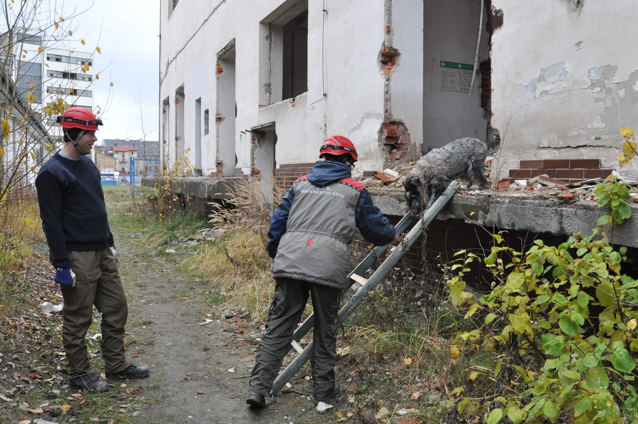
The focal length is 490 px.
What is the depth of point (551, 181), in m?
4.02
